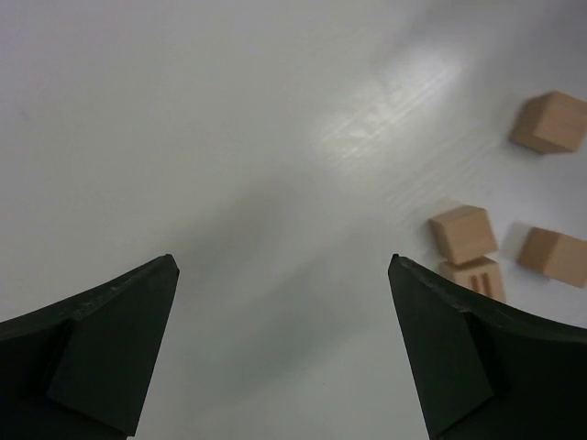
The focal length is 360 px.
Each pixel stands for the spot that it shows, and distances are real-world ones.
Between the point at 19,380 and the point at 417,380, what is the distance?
0.354ft

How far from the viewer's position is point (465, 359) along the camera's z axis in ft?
0.276

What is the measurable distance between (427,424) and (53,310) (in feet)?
0.367

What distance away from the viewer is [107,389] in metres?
0.098

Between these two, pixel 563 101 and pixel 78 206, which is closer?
pixel 563 101

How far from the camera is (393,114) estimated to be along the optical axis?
0.253 metres

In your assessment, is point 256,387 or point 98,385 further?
point 256,387

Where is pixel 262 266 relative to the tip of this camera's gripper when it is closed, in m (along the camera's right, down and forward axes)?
(-0.019, 0.016, 0.122)

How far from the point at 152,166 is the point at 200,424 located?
0.210 m

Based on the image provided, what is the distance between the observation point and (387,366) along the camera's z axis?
0.277 metres

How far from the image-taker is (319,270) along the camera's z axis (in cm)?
27.0

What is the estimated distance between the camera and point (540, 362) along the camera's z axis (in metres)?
0.058

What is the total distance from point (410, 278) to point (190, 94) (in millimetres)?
209

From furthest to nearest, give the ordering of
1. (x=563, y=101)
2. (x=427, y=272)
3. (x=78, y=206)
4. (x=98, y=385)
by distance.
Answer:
(x=78, y=206) → (x=563, y=101) → (x=427, y=272) → (x=98, y=385)

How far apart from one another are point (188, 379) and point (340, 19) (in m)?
0.293

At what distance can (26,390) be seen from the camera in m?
0.069

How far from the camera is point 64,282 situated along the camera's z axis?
28.0 centimetres

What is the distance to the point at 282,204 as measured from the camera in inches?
10.41

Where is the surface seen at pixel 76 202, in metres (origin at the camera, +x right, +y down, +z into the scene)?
(-0.168, -0.014, 0.271)

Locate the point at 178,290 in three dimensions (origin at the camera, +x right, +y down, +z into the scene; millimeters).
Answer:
(-92, 54, 277)

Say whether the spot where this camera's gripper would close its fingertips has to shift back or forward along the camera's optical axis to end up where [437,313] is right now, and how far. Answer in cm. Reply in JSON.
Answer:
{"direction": "back", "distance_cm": 4.9}

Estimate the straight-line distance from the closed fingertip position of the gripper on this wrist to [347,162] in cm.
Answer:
13.2

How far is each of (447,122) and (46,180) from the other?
0.299m

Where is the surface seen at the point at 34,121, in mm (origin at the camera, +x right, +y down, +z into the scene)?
(-196, -74, 265)

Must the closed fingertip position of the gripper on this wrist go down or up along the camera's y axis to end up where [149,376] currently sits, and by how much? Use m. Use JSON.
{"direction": "down", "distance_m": 0.036}

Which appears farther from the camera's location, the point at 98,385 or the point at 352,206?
the point at 352,206

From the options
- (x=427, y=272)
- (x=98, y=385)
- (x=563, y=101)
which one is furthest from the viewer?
(x=563, y=101)
